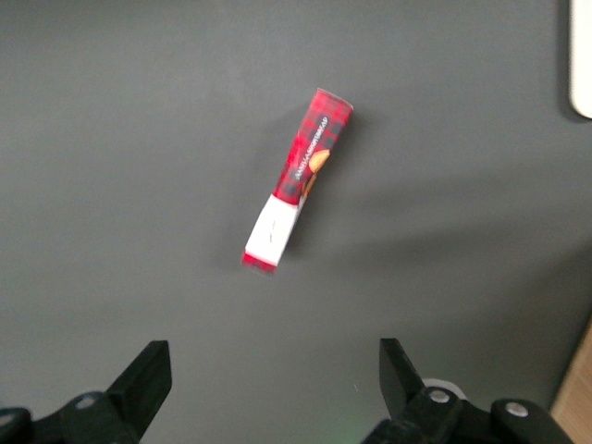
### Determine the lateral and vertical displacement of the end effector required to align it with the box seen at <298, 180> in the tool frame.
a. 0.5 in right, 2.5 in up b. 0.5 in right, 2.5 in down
a

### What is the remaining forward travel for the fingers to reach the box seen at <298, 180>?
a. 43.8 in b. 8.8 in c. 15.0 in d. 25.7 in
b

